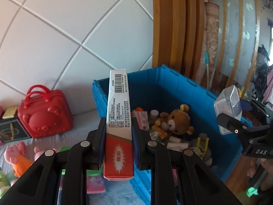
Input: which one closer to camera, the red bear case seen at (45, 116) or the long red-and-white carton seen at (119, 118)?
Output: the long red-and-white carton
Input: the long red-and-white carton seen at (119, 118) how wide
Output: about 0.9 inches
